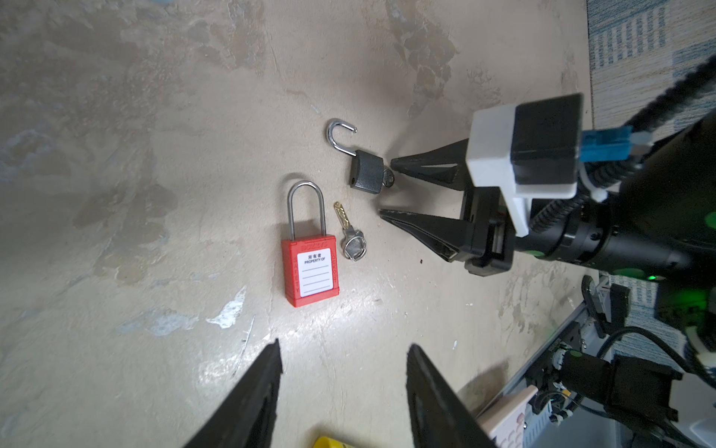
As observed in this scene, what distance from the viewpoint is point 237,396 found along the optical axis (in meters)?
0.069

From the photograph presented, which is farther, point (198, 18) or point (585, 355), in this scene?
point (585, 355)

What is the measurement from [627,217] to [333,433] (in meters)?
0.272

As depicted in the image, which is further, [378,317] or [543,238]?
[378,317]

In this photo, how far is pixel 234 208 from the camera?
0.179 m

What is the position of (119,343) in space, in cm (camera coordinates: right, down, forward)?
(-13.3, 7.1, 14.9)

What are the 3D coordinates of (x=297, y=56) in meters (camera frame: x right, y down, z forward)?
(-0.037, -0.119, 0.200)

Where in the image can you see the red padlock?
[312, 271]

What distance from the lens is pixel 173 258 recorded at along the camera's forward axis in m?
0.161

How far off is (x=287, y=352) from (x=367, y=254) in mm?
103

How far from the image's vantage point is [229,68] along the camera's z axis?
17.6 cm

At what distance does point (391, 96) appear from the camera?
0.819 feet

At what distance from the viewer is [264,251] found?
0.624 feet

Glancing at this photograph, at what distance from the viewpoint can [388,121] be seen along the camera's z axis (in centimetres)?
24.8

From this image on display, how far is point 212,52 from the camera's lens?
0.559 ft

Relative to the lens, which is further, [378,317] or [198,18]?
[378,317]

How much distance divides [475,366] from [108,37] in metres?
0.456

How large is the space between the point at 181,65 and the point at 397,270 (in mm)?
234
